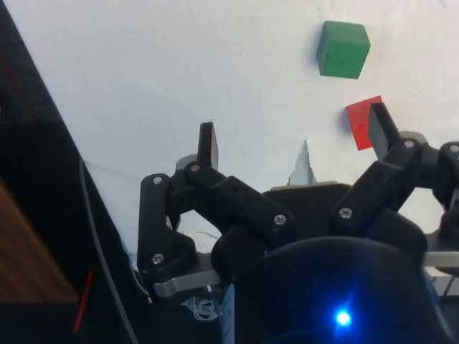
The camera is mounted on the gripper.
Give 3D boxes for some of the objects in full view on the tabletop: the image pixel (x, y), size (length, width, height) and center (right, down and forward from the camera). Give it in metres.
1. green cube: [343, 48]; [0.050, 0.049, 0.054]; [0.137, -0.155, 0.546] m

